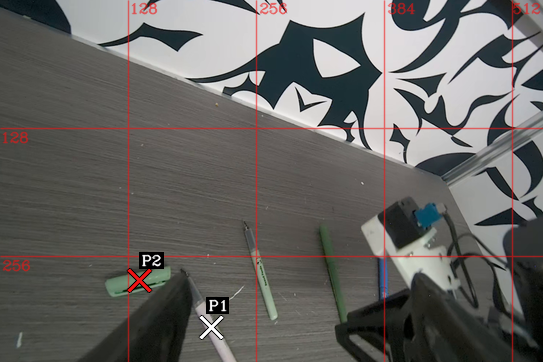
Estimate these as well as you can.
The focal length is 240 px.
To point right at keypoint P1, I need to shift 92 mm left and 193 mm down.
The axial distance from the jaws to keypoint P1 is 96 mm.
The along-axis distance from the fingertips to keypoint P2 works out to 112 mm.
